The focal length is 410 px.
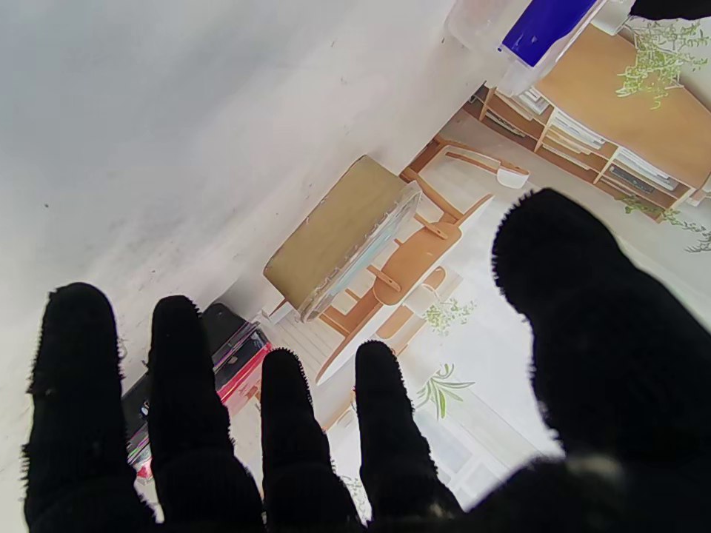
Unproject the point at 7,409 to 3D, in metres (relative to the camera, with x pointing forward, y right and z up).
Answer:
(0.175, -0.161, -0.066)

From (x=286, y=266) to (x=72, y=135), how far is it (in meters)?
0.253

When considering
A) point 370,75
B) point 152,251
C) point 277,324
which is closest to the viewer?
point 152,251

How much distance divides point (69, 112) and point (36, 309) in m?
0.084

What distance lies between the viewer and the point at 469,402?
22.82 inches

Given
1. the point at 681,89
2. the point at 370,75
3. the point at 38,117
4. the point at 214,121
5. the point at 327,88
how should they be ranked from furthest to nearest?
1. the point at 681,89
2. the point at 370,75
3. the point at 327,88
4. the point at 214,121
5. the point at 38,117

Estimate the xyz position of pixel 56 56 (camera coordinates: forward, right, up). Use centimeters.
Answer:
(9.4, -7.2, 5.1)

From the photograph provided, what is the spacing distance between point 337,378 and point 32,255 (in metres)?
0.509

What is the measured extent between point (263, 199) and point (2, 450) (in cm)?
19.6

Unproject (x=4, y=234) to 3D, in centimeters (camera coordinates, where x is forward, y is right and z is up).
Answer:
(11.4, -10.5, 1.0)

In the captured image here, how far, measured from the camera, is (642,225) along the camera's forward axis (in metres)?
0.684

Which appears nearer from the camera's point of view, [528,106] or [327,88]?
[327,88]

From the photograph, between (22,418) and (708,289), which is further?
(708,289)

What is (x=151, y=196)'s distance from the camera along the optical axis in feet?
0.523

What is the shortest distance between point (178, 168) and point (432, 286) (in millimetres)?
523

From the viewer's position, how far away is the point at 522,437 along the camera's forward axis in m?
0.566

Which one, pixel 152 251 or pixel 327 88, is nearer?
pixel 152 251

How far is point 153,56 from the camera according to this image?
116mm

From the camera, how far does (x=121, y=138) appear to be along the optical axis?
0.126 meters

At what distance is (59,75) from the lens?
0.319 feet

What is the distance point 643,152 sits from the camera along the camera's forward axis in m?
0.760

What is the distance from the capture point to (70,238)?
137 millimetres

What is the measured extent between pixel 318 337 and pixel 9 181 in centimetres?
52.6
